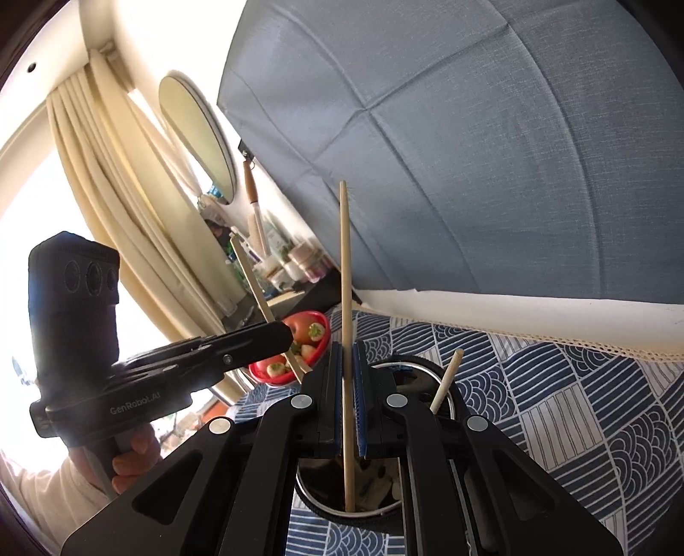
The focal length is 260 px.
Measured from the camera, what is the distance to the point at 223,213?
1148 millimetres

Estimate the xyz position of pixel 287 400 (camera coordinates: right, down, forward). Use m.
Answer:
(-0.017, 0.038, 0.078)

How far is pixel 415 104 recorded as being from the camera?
22.6 cm

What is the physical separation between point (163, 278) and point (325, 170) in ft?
3.009

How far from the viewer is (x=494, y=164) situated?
214 mm

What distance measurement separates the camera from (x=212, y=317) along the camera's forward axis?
3.436 feet

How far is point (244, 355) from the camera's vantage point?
0.130 metres

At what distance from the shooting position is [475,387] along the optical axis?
261 millimetres

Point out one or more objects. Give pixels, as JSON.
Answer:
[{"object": "handle", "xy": [446, 381]}]

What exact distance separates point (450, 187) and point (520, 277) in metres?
0.149

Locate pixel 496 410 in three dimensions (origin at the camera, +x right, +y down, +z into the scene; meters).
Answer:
(0.164, 0.133, 0.220)

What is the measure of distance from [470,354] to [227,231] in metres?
1.177

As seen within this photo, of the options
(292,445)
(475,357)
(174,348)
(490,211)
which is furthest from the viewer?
(475,357)

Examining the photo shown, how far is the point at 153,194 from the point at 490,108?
1284mm

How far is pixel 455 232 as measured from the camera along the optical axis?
1.064 ft

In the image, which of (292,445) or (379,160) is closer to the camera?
(292,445)

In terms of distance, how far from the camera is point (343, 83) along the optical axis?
0.264 metres

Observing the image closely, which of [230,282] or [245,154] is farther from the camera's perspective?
[230,282]
